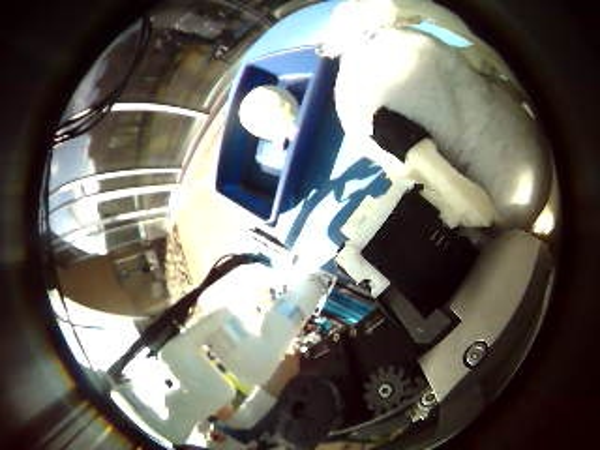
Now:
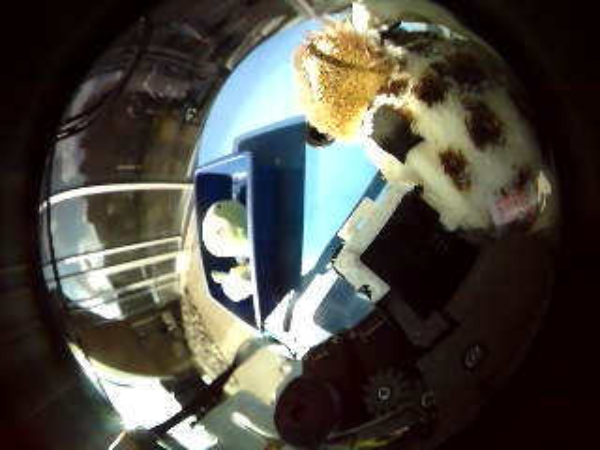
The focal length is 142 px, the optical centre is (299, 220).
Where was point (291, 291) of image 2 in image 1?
[312, 191]
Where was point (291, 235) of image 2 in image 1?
[332, 130]
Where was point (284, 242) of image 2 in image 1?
[321, 137]
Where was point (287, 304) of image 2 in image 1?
[303, 210]
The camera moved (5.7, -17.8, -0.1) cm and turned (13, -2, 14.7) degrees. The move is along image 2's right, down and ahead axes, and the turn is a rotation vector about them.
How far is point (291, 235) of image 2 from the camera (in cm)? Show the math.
Same point in image 1: (332, 130)
Lens distortion: too large to triangulate
Estimated depth ~ 31.7 cm
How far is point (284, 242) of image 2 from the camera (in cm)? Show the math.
Same point in image 1: (321, 137)
Lens distortion: too large to triangulate
Estimated depth ~ 33.1 cm
